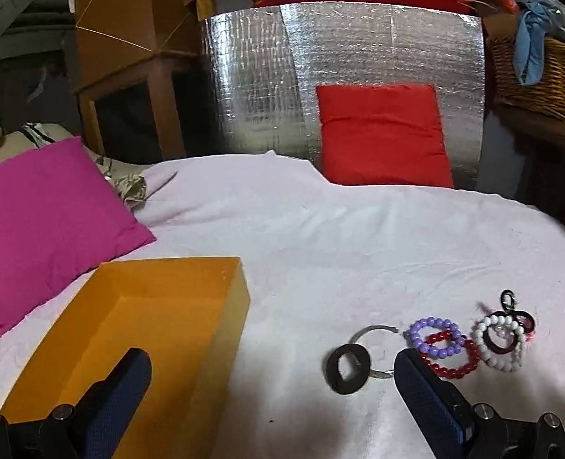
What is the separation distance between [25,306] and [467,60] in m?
1.347

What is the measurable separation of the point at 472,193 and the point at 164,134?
3.082 feet

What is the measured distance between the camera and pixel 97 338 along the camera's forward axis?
0.922 ft

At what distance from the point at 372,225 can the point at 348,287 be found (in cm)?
17.6

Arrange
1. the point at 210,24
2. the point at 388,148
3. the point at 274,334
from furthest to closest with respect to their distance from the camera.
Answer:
the point at 210,24
the point at 388,148
the point at 274,334

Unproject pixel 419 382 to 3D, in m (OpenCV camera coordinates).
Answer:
(0.047, 0.050, 0.078)

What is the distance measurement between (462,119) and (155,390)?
111.4 cm

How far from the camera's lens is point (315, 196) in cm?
60.6

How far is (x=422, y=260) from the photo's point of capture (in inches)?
14.26

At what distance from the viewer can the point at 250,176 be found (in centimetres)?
64.4

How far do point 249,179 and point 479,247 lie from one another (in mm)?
483

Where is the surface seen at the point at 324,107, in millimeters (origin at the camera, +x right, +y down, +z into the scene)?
(139, -406, 882)

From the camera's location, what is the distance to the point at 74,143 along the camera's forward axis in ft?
1.792

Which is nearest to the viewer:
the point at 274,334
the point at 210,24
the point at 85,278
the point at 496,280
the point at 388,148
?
the point at 274,334

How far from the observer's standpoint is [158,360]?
25.0 centimetres

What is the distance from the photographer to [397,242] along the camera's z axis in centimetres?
41.2

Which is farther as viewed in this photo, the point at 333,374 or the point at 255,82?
the point at 255,82

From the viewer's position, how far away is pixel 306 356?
252mm

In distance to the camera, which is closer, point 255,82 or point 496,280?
point 496,280

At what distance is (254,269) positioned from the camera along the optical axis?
0.389m

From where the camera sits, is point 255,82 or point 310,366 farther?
point 255,82

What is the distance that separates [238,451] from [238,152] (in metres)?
1.043

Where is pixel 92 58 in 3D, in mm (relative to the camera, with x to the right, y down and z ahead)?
(-676, -668, 745)
